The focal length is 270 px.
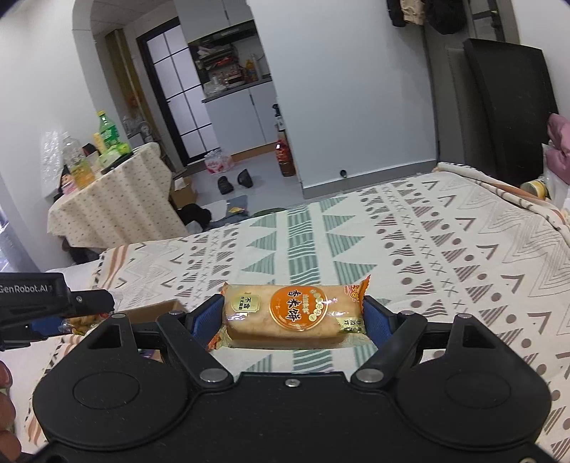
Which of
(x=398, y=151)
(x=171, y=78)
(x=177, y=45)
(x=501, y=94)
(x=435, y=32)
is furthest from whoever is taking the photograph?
(x=171, y=78)

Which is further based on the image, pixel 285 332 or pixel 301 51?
pixel 301 51

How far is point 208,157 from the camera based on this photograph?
98.22 inches

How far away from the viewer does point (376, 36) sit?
110.8 centimetres

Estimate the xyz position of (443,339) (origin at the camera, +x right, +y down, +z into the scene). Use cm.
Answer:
(5.4, 3.8, 7.9)

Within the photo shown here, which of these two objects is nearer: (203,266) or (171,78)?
(203,266)

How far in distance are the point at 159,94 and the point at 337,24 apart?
99.84 inches

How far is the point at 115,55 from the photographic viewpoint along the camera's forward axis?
85.59 inches

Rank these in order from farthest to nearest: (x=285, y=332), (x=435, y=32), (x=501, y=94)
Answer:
(x=435, y=32) > (x=501, y=94) > (x=285, y=332)

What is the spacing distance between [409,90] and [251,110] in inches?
64.52

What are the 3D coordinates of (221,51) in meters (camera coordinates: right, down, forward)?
(-0.794, -2.034, 2.378)

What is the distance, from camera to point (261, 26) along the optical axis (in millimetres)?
1091

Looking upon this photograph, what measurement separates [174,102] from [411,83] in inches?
107.23

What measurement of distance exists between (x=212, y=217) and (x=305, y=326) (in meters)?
1.77

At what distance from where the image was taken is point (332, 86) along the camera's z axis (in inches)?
51.46

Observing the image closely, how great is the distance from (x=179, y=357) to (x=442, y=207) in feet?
1.82

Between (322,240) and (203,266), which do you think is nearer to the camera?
(322,240)

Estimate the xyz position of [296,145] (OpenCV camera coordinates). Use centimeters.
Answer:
(2.6, -53.1, 153.8)

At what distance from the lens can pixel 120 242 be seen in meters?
0.83

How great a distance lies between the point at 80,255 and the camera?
1.16 meters

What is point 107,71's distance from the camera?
7.159ft

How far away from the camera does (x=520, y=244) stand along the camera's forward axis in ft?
1.09

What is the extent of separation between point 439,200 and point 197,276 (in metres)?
0.56
